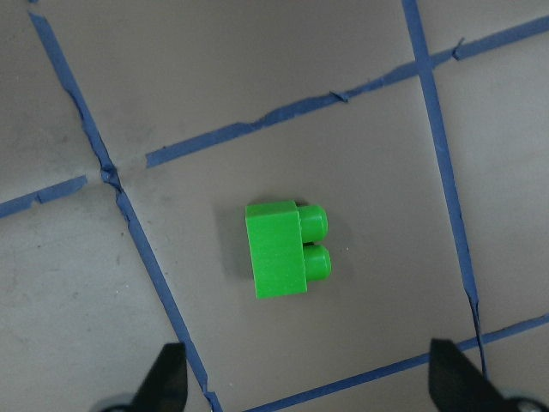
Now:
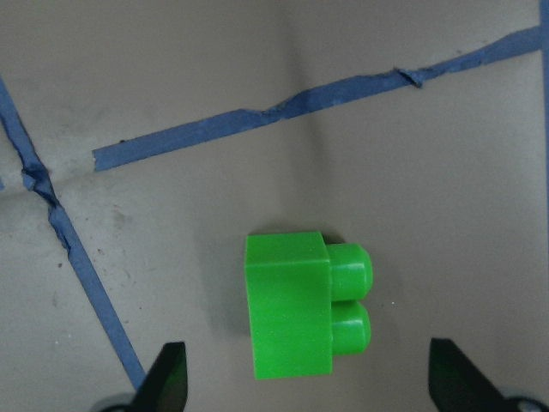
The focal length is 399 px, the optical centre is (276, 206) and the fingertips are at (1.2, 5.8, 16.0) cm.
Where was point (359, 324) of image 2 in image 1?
[323, 258]
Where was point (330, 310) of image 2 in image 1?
[302, 246]
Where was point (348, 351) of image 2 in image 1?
[317, 278]
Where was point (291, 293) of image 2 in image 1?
[276, 235]
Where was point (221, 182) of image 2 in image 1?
[228, 170]
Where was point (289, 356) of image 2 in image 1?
[278, 279]
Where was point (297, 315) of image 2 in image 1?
[281, 250]
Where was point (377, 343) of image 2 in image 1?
[339, 276]
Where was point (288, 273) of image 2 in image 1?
[272, 222]
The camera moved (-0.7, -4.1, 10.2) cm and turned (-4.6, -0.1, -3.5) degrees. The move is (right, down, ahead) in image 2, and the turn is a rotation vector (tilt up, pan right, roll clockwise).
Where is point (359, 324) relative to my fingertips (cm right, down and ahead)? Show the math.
Match in image 1: (323, 258)
Lens distortion: small
Without the rotation = (323, 258) rotated by (4.6, 0.1, 3.5) degrees = (321, 228)
Parallax in y = 228 - 324 = -96 px
Pixels from centre = 228 - 206 = 22 px
Depth = (focal length × move down - pixels from centre × move ahead) / parallax = (399 × (-4.1) - 22 × 10.2) / (-96) = (-1635.9 - 224.4) / (-96) = -1860.3 / (-96) = 19.4 cm
Right of the camera = (x - centre x) × depth / focal length = (359 - 276) × 19.4 / 399 = 4.0 cm
Down from the camera = (y - centre y) × depth / focal length = (324 - 206) × 19.4 / 399 = 5.7 cm
From the fingertips = (right, down, depth) - fingertips = (4.0, 5.7, 19.4) - (1.2, 5.8, 16.0) = (2.8, -0.1, 3.4) cm
Would closing now pinch that exact spot? no
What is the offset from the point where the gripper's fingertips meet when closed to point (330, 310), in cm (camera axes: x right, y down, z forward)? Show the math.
Match in image 1: (302, 246)
Lens distortion: small
Without the rotation = (302, 246) rotated by (4.6, 0.1, 3.5) degrees = (301, 215)
Parallax in y = 215 - 310 = -95 px
Pixels from centre = 215 - 206 = 9 px
Depth = (focal length × move down - pixels from centre × move ahead) / parallax = (399 × (-4.1) - 9 × 10.2) / (-95) = (-1635.9 - 91.8) / (-95) = -1727.7 / (-95) = 18.2 cm
Right of the camera = (x - centre x) × depth / focal length = (330 - 276) × 18.2 / 399 = 2.5 cm
Down from the camera = (y - centre y) × depth / focal length = (310 - 206) × 18.2 / 399 = 4.7 cm
From the fingertips = (right, down, depth) - fingertips = (2.5, 4.7, 18.2) - (1.2, 5.8, 16.0) = (1.3, -1.1, 2.2) cm
Would closing now pinch that exact spot? no
